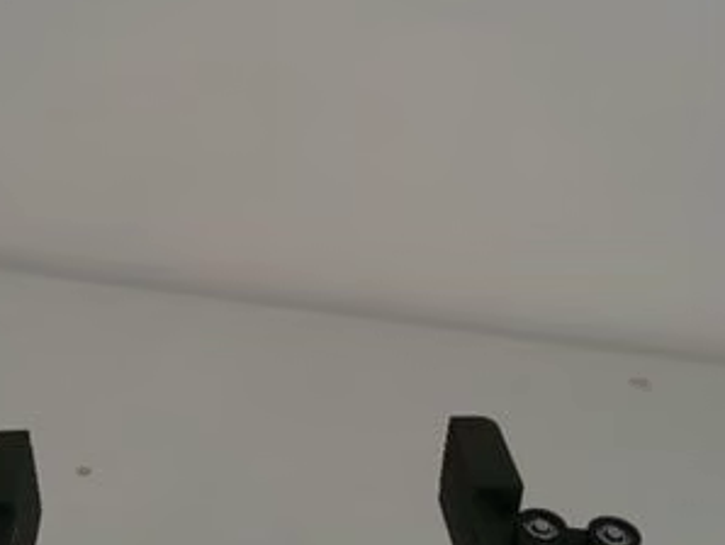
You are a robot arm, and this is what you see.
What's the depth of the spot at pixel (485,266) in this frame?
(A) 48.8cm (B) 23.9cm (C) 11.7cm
A
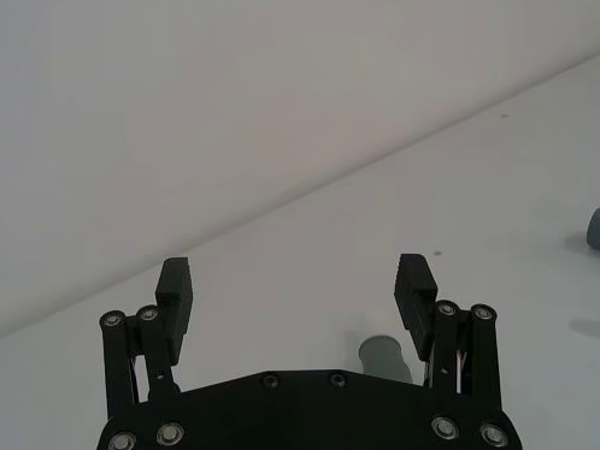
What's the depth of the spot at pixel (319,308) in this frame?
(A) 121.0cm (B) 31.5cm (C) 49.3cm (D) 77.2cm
B
